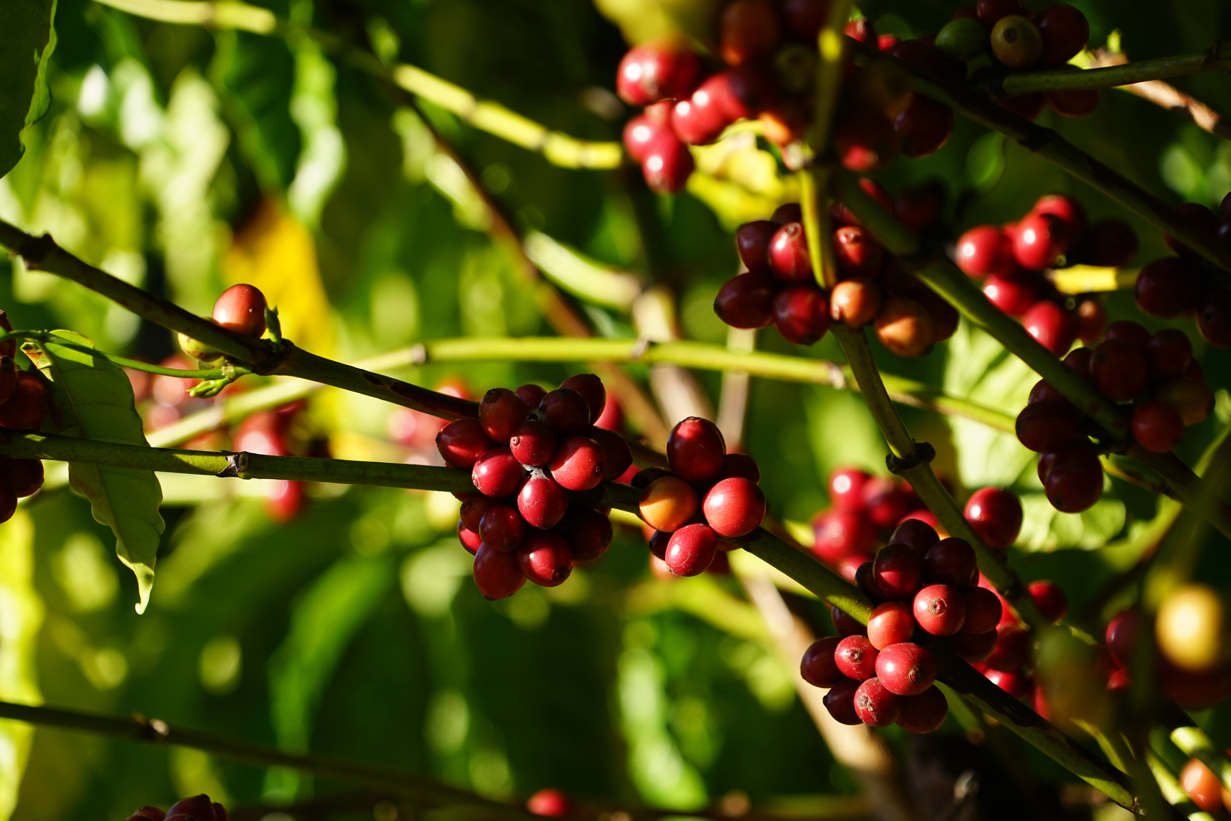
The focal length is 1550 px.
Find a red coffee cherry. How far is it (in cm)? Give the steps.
Position in the image: (656, 71)
Edges: (616, 85), (699, 59)
Apparent size = √((699 − 616)² + (85 − 59)²) = 87 px
Physical size ≈ 1.8 cm
Depth = focal length × physical size / apparent size = 1550 × 1.8 / 87 = 32.1 cm
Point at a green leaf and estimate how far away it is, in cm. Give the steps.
Position in the image: (106, 420)
Edges: (62, 331), (148, 602)
Apparent size = √((148 − 62)² + (602 − 331)²) = 284 px
Physical size ≈ 6.4 cm
Depth = focal length × physical size / apparent size = 1550 × 6.4 / 284 = 34.9 cm
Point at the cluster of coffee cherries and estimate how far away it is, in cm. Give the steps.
Position in the image: (857, 283)
Edges: (731, 278), (955, 310)
Apparent size = √((955 − 731)² + (310 − 278)²) = 226 px
Physical size ≈ 5.2 cm
Depth = focal length × physical size / apparent size = 1550 × 5.2 / 226 = 35.7 cm
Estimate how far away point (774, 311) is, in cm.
36.2
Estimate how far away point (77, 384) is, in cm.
34.6
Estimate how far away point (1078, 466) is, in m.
0.359
